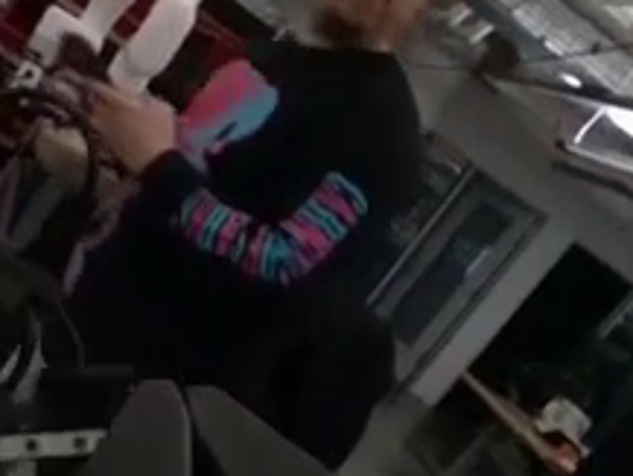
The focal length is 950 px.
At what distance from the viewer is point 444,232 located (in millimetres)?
5414

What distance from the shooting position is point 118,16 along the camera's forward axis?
2.181 m

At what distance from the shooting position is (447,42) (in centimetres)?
542.7

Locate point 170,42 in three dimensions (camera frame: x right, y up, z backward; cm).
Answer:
(-33.1, 44.1, -213.2)

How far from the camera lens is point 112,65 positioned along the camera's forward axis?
2.164m

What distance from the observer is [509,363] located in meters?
5.513

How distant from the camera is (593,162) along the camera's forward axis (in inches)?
216.96

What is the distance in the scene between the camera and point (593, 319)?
5526 mm

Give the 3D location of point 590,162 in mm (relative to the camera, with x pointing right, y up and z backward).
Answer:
(1405, 397, -5510)

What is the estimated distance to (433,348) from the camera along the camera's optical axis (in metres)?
5.453

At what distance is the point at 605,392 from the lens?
18.149 feet

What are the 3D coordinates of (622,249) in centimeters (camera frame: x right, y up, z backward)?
(159.2, -7.1, -559.4)
